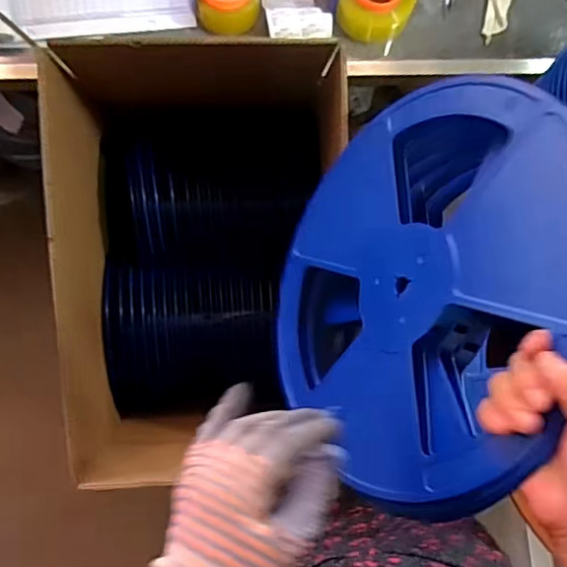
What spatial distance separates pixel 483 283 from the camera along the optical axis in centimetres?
41.1

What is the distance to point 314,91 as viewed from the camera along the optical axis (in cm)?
93.5

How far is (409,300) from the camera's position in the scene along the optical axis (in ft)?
1.476

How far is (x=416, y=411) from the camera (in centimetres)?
42.4

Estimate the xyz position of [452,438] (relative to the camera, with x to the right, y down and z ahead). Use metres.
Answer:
(0.121, 0.111, 0.404)

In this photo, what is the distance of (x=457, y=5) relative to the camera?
3.223 ft

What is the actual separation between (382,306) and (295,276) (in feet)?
0.424

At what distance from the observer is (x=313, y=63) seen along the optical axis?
35.94 inches

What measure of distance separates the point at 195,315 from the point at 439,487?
637mm

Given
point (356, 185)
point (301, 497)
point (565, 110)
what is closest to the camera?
point (301, 497)

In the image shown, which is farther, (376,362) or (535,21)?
(535,21)

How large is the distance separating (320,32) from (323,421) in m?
0.721

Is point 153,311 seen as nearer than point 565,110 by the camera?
No

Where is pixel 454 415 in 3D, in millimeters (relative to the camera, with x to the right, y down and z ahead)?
(124, 96, 409)

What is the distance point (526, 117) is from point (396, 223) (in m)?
0.127

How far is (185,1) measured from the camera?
3.200ft

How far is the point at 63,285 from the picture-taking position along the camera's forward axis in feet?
2.569

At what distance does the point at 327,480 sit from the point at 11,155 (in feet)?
3.513

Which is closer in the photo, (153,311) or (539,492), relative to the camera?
(539,492)

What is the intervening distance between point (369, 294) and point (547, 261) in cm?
14.5

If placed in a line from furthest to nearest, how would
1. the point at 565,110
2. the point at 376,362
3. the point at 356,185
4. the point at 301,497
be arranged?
the point at 356,185
the point at 376,362
the point at 565,110
the point at 301,497

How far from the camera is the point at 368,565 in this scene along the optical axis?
45.5cm

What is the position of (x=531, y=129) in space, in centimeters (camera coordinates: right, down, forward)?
(17.0, -10.4, 40.1)
